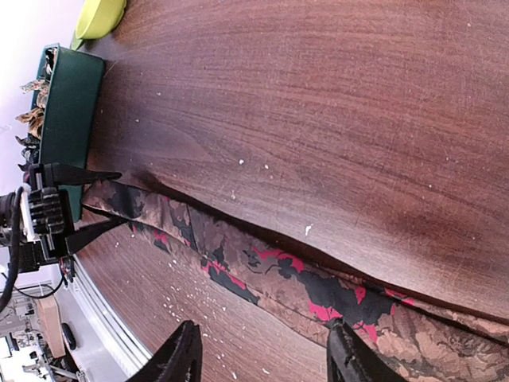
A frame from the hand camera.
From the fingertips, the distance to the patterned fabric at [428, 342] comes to 96 millimetres.
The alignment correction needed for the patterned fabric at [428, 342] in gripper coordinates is 90 millimetres to the right and 33 millimetres down.
